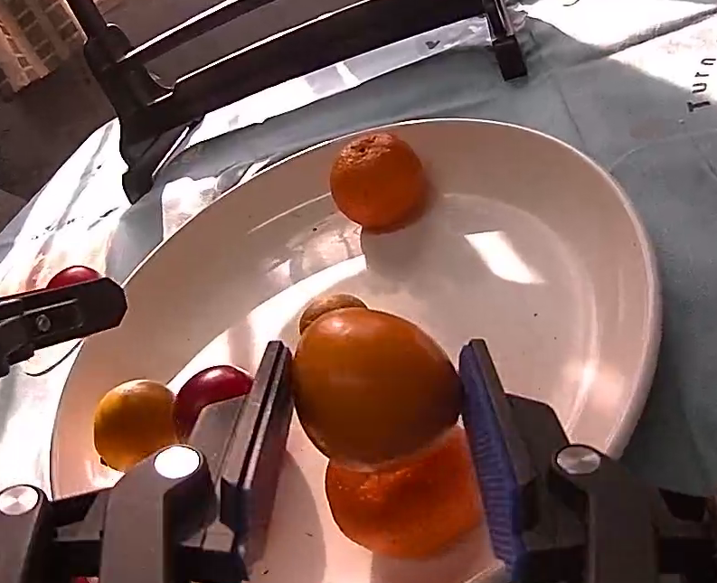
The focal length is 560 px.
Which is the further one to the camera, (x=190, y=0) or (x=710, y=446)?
(x=190, y=0)

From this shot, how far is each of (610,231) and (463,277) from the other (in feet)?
0.227

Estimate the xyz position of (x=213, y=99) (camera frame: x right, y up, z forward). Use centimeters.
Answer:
(-13.5, 17.3, 47.8)

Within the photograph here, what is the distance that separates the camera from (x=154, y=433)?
0.661 feet

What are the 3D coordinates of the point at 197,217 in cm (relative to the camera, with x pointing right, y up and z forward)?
(-9.3, 4.1, 30.9)

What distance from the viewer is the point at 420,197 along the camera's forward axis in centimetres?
27.1

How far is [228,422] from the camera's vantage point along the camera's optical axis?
94mm

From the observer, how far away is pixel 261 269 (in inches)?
11.67

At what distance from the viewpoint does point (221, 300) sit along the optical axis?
0.291 m

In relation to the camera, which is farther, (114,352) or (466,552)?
(114,352)

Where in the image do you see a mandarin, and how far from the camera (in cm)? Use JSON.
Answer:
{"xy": [401, 495], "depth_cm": 13.8}

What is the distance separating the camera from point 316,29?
42.3 centimetres

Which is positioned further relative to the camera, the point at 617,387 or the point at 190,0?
the point at 190,0

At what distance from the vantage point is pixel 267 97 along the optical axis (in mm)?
515

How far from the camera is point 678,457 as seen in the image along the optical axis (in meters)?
0.137

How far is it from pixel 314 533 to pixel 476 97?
0.290m

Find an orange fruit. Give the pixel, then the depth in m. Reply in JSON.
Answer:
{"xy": [377, 382], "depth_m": 0.110}

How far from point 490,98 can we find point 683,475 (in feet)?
0.910

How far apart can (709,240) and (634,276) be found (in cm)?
4.4
